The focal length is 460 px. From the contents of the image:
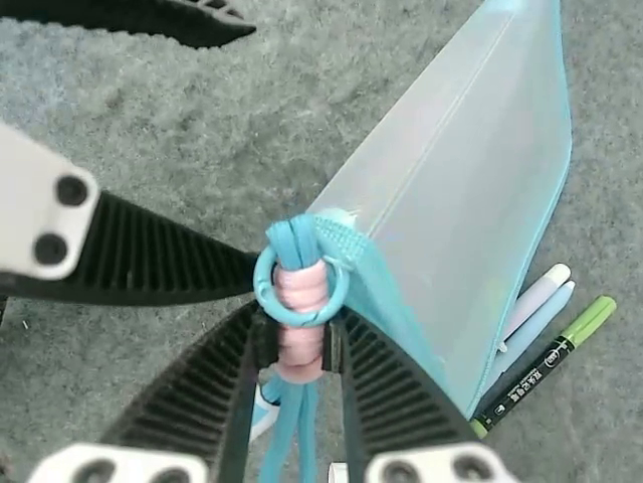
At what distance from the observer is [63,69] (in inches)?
10.24

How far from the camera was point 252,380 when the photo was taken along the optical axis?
0.355 ft

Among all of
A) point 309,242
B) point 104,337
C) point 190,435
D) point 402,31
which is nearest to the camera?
point 190,435

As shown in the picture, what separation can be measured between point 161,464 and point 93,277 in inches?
1.80

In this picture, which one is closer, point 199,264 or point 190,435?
point 190,435

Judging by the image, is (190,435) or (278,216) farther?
(278,216)

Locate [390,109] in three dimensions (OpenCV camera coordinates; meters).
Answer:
(0.046, -0.080, 0.286)

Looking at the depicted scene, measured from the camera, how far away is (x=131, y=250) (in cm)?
11.0

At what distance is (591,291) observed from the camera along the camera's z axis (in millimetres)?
298

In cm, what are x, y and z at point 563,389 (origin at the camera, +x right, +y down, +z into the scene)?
(15.5, 9.6, 28.8)

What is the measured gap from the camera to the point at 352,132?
285 millimetres

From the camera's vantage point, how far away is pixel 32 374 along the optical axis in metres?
0.243

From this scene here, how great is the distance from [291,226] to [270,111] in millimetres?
172

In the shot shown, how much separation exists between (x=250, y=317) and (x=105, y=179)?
17.6 centimetres

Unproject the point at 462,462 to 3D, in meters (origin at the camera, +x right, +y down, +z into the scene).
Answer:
(0.024, 0.037, 0.076)

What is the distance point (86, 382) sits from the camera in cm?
24.6

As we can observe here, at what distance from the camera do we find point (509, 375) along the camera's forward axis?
283 millimetres

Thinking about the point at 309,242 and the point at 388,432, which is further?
the point at 309,242

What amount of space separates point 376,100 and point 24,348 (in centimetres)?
24.6

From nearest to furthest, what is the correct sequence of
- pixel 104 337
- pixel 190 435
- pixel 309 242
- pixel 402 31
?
pixel 190 435 < pixel 309 242 < pixel 104 337 < pixel 402 31

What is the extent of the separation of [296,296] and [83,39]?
0.229 m

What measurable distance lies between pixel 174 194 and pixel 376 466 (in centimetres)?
21.7

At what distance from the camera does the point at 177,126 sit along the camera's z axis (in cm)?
26.7
